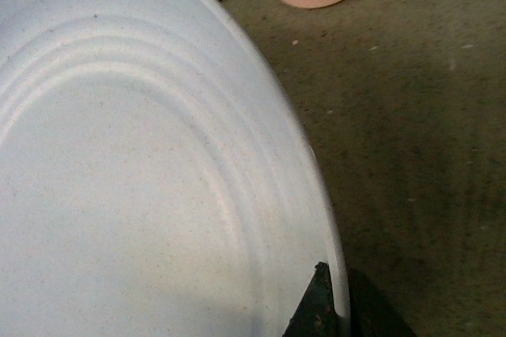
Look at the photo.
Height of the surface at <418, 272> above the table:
0.0 cm.
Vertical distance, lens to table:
23.5 cm.
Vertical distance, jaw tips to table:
13.9 cm.
